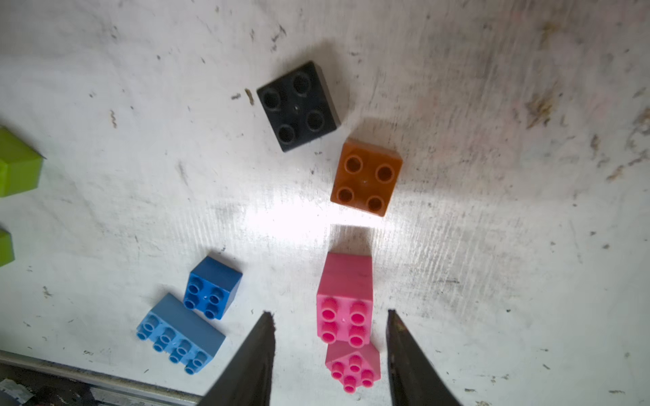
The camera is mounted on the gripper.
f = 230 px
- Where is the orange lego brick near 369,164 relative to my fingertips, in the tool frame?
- 1.9 cm right, 5.0 cm up, 5.1 cm forward.
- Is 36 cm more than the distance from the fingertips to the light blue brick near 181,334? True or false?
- True.
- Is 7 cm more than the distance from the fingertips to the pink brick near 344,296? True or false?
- True.
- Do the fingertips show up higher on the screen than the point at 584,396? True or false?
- True.
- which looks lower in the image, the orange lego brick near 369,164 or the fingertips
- The fingertips.
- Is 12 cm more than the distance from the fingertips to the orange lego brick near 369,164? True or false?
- True.
